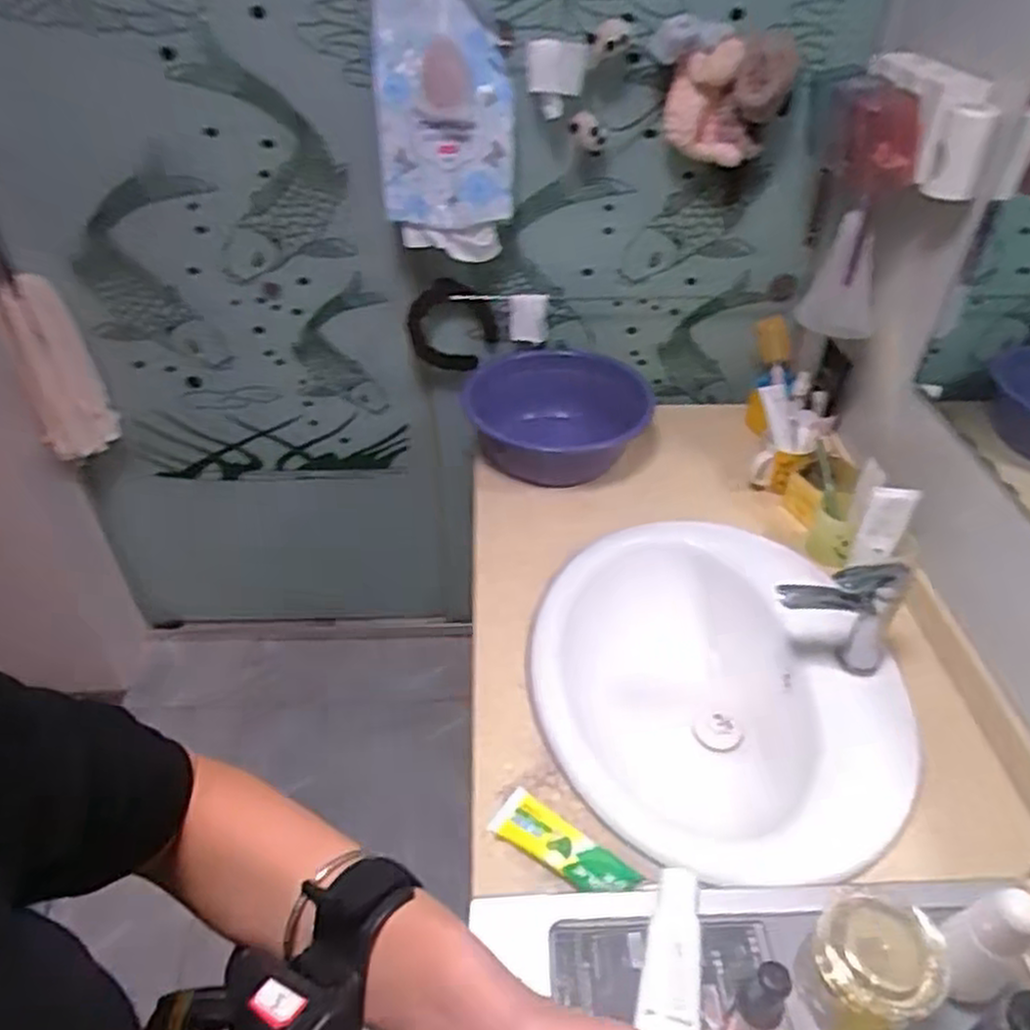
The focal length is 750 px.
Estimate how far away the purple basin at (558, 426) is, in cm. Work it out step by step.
Edge pixels: (465, 412), (654, 412)
True span ≈ 33.4 cm
Span in pixels = 654 - 465 = 189 px
Depth = focal length * true span / span in pixels = 750 * 33.4 / 189 = 132.5 cm
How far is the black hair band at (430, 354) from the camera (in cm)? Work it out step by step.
Edge pixels: (451, 278), (451, 372)
True span ≈ 17.3 cm
Span in pixels = 372 - 278 = 94 px
Depth = focal length * true span / span in pixels = 750 * 17.3 / 94 = 138.0 cm
